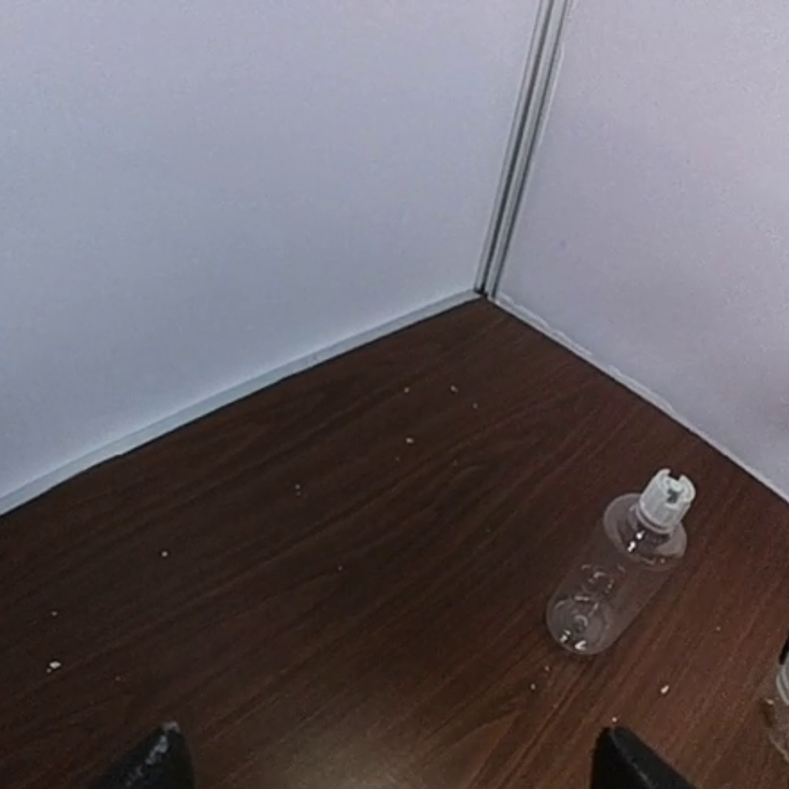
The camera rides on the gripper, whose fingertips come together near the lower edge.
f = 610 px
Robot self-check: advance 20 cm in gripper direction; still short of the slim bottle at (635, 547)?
yes
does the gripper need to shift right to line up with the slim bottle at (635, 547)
yes
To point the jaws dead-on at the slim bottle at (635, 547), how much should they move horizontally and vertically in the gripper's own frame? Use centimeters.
17.0 cm right and 13.8 cm down
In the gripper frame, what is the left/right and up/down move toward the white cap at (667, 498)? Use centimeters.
18.1 cm right and 9.5 cm down
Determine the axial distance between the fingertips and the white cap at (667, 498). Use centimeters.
26.2 cm
